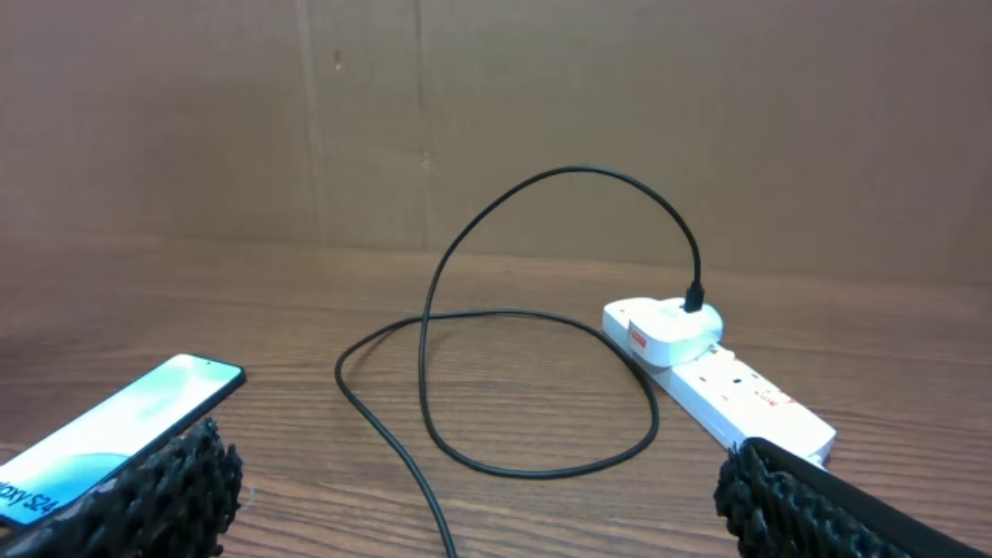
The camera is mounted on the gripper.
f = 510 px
Question: How far ahead, along the approach direction, is the phone from the gripper fingers, in inches?
Answer: 9 inches or so.

Question: Test item: indicate whether the phone is located left or right of the gripper.
Answer: Left, that's it.

